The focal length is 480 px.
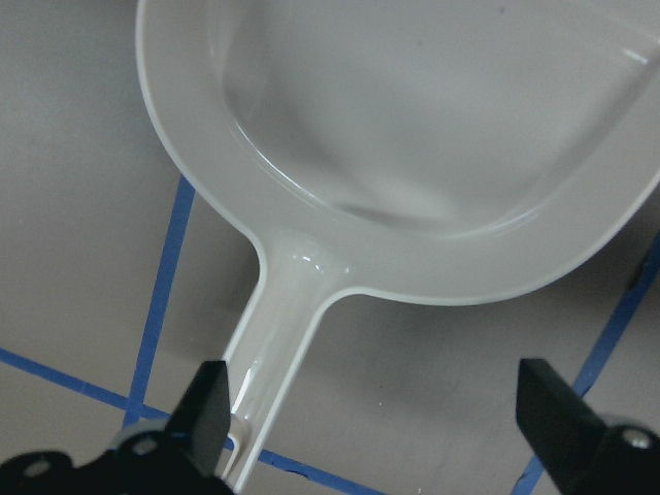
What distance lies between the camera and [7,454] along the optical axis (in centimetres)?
33.4

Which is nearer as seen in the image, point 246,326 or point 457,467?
point 246,326

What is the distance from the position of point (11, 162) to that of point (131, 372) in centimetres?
14.4

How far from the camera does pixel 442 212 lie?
0.840ft

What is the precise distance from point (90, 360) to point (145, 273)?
74 mm

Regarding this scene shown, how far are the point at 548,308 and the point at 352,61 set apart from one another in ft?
0.55

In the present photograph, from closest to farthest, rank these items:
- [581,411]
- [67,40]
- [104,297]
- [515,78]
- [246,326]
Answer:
[581,411] < [246,326] < [515,78] < [67,40] < [104,297]

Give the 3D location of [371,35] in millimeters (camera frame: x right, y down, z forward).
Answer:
(16, -104, 239)

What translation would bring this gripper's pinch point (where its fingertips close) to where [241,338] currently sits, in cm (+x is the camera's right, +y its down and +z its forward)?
(-5.4, 0.2, 5.2)

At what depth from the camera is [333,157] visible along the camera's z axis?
0.838ft

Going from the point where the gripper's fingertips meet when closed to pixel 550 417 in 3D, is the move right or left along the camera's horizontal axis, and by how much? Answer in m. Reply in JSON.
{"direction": "right", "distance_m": 0.042}

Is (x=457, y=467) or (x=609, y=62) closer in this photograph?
(x=609, y=62)

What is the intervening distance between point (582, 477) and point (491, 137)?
194mm

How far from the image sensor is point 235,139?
0.25 m

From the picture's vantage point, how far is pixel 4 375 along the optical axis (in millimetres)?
317

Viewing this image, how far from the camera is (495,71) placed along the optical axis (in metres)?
0.24

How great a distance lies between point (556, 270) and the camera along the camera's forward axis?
0.22m

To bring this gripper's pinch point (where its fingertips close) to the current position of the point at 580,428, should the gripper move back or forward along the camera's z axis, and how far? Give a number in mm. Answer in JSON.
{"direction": "back", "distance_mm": 50}

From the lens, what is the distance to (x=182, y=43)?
24.4 centimetres

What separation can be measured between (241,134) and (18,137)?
0.434 ft

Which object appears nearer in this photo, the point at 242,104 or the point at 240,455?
the point at 240,455

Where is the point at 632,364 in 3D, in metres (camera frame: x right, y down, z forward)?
(0.163, 0.066, 0.266)

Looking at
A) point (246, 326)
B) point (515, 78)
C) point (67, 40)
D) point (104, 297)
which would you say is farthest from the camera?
point (104, 297)

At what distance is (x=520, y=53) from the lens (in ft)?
0.76

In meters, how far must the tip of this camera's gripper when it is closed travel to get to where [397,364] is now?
0.13

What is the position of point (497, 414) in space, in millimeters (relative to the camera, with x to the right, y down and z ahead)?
(93, 99, 283)

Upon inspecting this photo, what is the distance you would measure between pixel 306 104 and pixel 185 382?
0.18 meters
